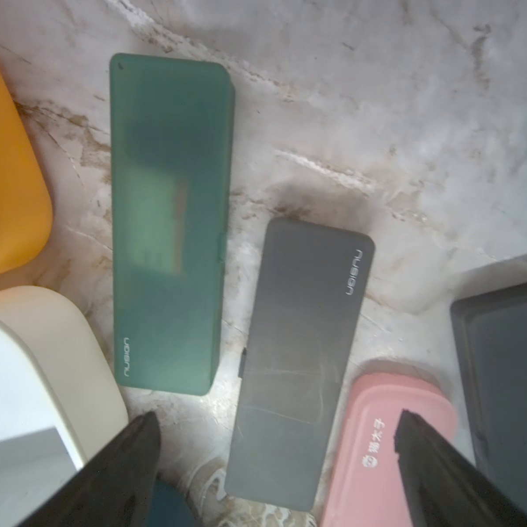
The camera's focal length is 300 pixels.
| the pink case at 366,502 from fingertips, gripper axes | 6.7 cm to the right, then 17.1 cm down, then 6.6 cm forward. |
| gripper lateral delta to the green case at 172,99 | 6.4 cm to the left. |
| the green case at 172,99 offset above or below gripper aim (wrist camera) | 9.0 cm up. |
| fingertips to the green case at 172,99 along approach axis | 13.0 cm. |
